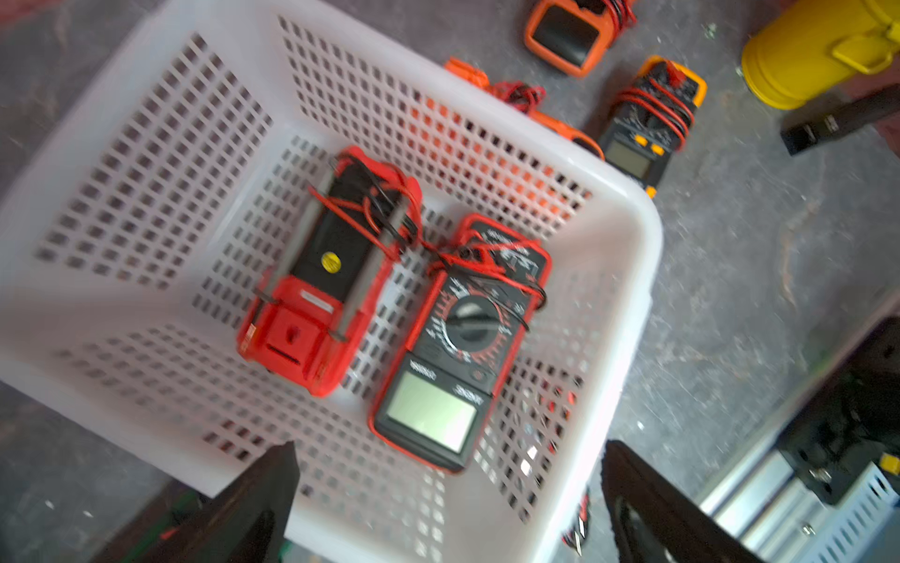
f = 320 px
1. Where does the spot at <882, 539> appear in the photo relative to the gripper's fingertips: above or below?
Below
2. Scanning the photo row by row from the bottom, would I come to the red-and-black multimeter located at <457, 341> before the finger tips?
No
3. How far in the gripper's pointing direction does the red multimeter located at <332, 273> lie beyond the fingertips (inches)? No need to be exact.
6 in
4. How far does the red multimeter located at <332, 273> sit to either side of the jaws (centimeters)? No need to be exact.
Left 8 cm
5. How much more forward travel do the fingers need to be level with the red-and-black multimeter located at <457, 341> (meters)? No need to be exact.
0.14 m
